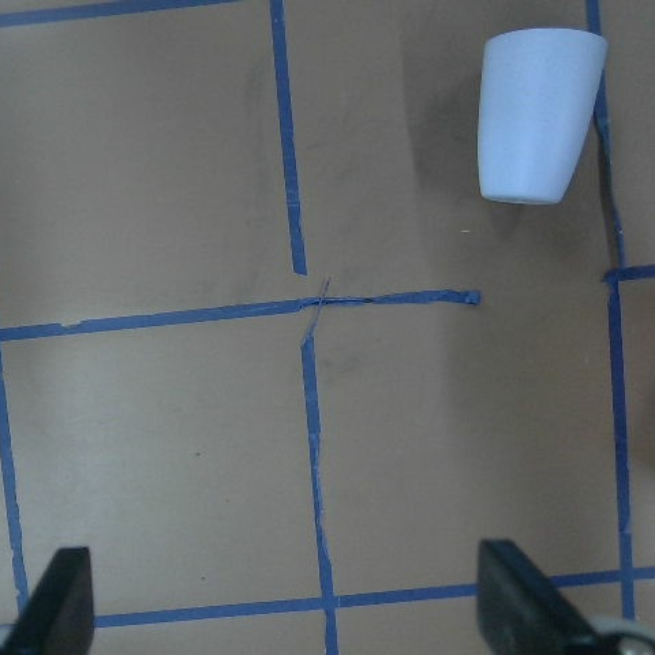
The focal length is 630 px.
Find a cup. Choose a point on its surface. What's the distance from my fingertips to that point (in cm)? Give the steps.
Where the fingertips would meet: at (280, 556), depth ≈ 16.0 cm
Cup: at (541, 74), depth ≈ 41.7 cm
Ahead = object depth - fingertip depth = 41.7 - 16.0 = 25.7 cm
Right of the fingertips ≈ 19.1 cm
Down from the fingertips ≈ -22.5 cm
Total distance = √(ahead² + right² + down²) = √(25.7² + 19.1² + (-22.5)²) = 39.1 cm
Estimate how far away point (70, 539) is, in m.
0.509
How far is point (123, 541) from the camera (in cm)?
50.9
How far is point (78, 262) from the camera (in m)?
0.495
